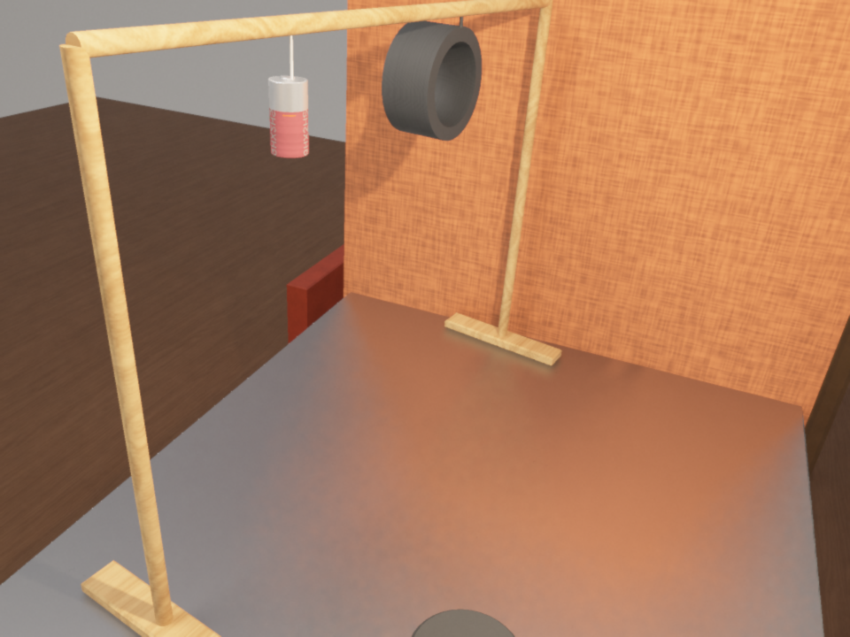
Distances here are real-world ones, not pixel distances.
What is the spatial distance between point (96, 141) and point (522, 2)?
0.484 metres

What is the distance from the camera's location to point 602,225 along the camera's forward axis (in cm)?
87.8

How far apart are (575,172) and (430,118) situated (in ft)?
0.931

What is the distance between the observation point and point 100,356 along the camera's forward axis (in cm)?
249.8

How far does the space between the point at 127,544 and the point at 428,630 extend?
349 millimetres

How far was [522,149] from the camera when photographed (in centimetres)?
83.9

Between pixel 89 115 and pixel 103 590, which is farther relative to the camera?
pixel 103 590

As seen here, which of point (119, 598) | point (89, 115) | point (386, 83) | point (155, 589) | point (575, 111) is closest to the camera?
point (89, 115)

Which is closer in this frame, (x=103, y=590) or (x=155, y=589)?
(x=155, y=589)

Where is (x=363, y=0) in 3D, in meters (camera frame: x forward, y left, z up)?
(0.874, 0.075, 0.386)

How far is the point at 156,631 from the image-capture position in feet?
1.752

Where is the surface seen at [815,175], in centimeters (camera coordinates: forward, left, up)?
(76.6, -41.4, 15.2)

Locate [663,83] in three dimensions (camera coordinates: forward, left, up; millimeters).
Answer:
(785, -260, 256)

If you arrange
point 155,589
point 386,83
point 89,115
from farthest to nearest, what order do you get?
1. point 386,83
2. point 155,589
3. point 89,115

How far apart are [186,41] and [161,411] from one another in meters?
2.025

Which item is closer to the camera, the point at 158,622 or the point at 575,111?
the point at 158,622

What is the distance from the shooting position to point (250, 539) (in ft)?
2.080

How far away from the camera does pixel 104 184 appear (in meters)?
0.378

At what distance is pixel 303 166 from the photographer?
4530 mm

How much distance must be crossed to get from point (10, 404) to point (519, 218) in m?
1.980

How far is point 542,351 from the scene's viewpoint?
3.045 ft

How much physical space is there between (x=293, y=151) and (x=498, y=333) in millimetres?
519

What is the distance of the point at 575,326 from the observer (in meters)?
0.950
